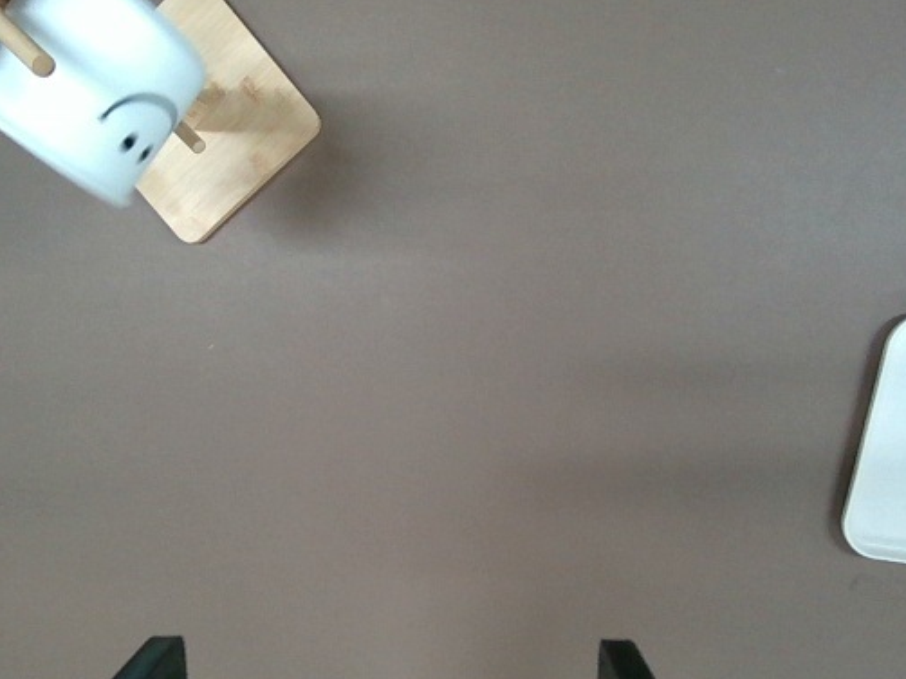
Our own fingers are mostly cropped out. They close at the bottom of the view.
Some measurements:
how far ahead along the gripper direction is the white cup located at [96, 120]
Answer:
17.9cm
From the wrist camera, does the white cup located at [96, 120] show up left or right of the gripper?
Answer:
left
